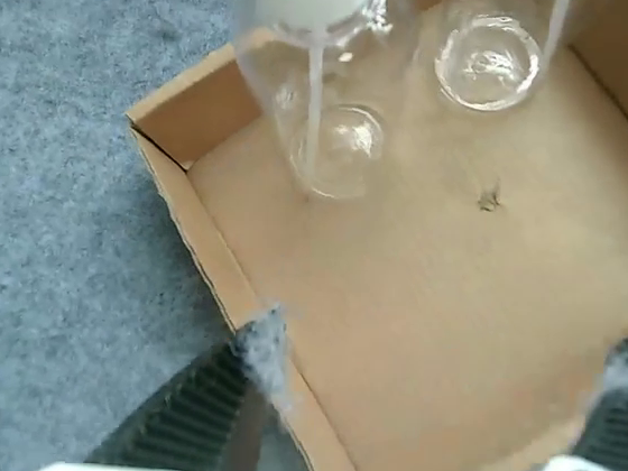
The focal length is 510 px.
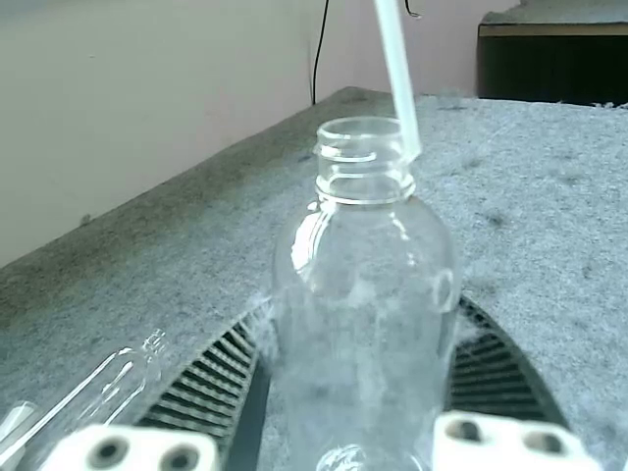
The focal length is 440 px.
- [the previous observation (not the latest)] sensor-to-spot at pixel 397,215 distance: 18.0cm
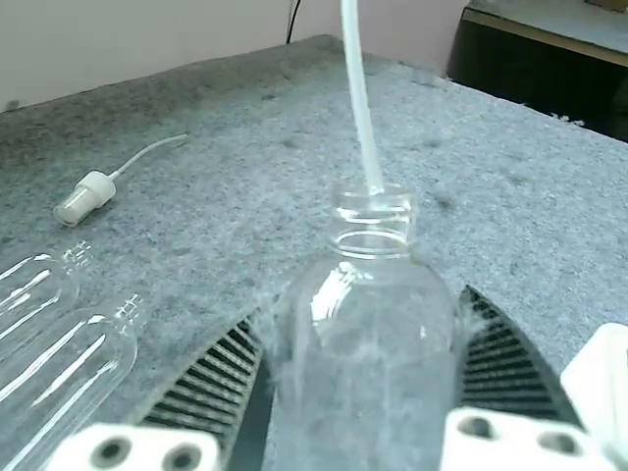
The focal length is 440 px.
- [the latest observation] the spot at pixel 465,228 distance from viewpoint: 35.0cm
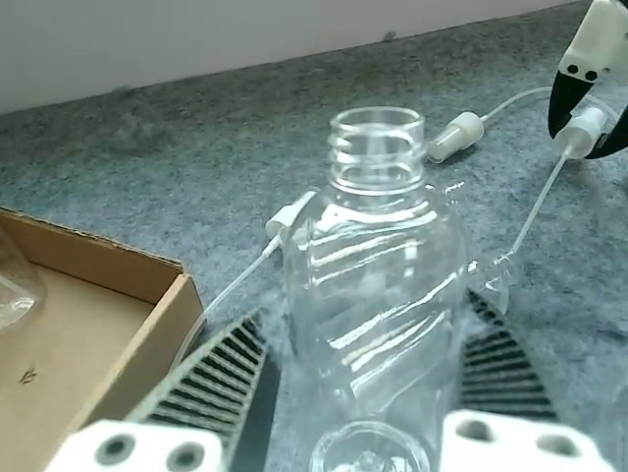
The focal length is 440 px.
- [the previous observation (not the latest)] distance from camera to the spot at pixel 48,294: 25.7cm
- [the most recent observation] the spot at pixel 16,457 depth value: 18.9cm
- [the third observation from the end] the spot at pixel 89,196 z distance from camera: 47.4cm
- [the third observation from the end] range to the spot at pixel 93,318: 34.1cm
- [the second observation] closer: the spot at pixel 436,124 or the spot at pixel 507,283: the spot at pixel 507,283
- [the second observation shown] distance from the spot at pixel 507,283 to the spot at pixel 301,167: 28.0cm
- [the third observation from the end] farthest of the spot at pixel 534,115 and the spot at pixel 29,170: the spot at pixel 534,115
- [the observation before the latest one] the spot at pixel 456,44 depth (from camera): 110.1cm
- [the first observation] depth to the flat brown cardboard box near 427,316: 17.3cm
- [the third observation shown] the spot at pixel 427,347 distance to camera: 10.6cm
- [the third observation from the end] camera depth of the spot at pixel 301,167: 51.5cm
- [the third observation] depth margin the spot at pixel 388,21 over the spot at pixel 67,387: 61.2cm
